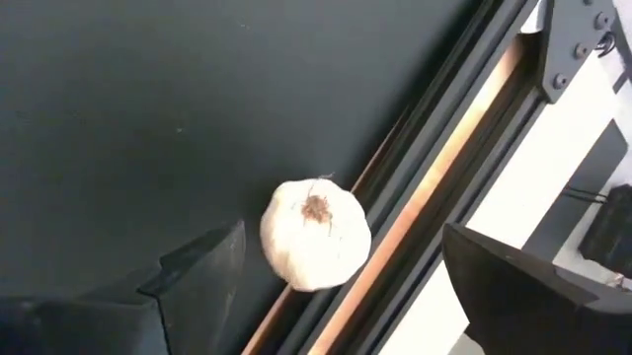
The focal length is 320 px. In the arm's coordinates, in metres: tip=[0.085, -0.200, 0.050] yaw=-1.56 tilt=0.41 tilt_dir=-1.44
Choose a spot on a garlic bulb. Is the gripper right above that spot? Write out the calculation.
Garlic bulb: at (316, 234)
Where the gripper would land: (328, 216)
Gap right in the picture ~ -0.005 m
Gap up in the picture ~ -0.007 m
Picture right, in the arm's axes = (cos(yaw), sin(yaw)) = (cos(-1.56), sin(-1.56)) = (0.011, -1.000)
Picture up, in the arm's axes = (-sin(yaw), cos(yaw)) = (1.000, 0.011)
Move = gap right * picture right + gap up * picture up = -0.005 * (0.011, -1.000) + (-0.007) * (1.000, 0.011) = (-0.007, 0.005) m
New position = tip + move = (0.085, -0.200) + (-0.007, 0.005) = (0.078, -0.195) m
Length of the move = sqrt((-0.007)**2 + 0.005**2) = 0.009 m
Lined up (within 0.02 m)? 0.009 < 0.02, so yes
